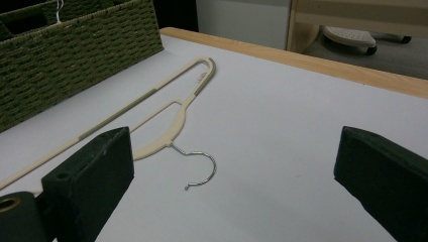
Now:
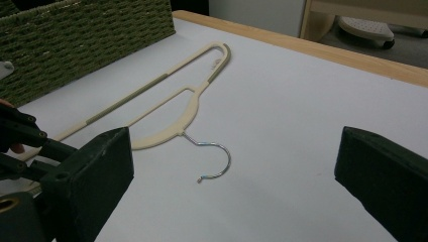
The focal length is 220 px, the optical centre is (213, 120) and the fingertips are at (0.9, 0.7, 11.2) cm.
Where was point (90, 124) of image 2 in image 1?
[82, 140]
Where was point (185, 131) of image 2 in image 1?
[173, 142]
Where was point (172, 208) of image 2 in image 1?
[161, 215]
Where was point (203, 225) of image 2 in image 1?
[191, 229]
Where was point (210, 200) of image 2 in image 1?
[197, 205]
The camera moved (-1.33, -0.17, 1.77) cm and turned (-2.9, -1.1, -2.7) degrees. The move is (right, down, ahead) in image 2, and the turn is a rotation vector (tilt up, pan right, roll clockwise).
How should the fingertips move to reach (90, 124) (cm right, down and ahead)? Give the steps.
Same point in image 1: (82, 140)
Lens distortion: small
With the camera's turn undone = (82, 140) rotated by (2.9, 1.1, 2.7) degrees = (87, 123)
Disparity in x = 87 − 90 = -3 px, too small to triangulate
Depth by eye ≈ 30.7 cm
Right of the camera = (x − centre x) × depth ÷ focal length = (90 − 213) × 30.7 ÷ 220 = -17.2 cm
Down from the camera = (y − centre y) × depth ÷ focal length = (124 − 120) × 30.7 ÷ 220 = 0.6 cm
From the fingertips = (right, down, depth) − fingertips = (-17.2, 0.6, 30.7) − (0.9, 0.7, 11.2) = (-18.1, -0.1, 19.5) cm
Between the fingers? no
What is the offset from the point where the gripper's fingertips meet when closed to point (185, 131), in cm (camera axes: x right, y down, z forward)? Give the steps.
Same point in image 1: (173, 142)
Lens distortion: small
With the camera's turn undone = (173, 142) rotated by (2.9, 1.1, 2.7) degrees = (177, 129)
Disparity in x = 177 − 185 = -8 px, too small to triangulate
Depth by eye ≈ 28.1 cm
Right of the camera = (x − centre x) × depth ÷ focal length = (185 − 213) × 28.1 ÷ 220 = -3.6 cm
Down from the camera = (y − centre y) × depth ÷ focal length = (131 − 120) × 28.1 ÷ 220 = 1.4 cm
From the fingertips = (right, down, depth) − fingertips = (-3.6, 1.4, 28.1) − (0.9, 0.7, 11.2) = (-4.5, 0.7, 16.9) cm
Between the fingers? no
